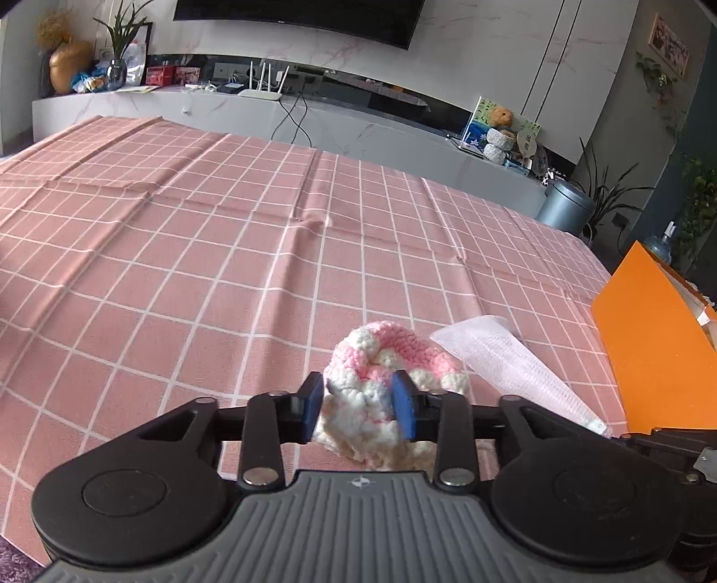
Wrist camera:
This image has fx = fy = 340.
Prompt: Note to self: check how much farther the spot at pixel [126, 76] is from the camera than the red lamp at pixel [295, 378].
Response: I can't spot any red lamp.

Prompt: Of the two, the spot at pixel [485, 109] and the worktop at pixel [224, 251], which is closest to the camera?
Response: The worktop at pixel [224, 251].

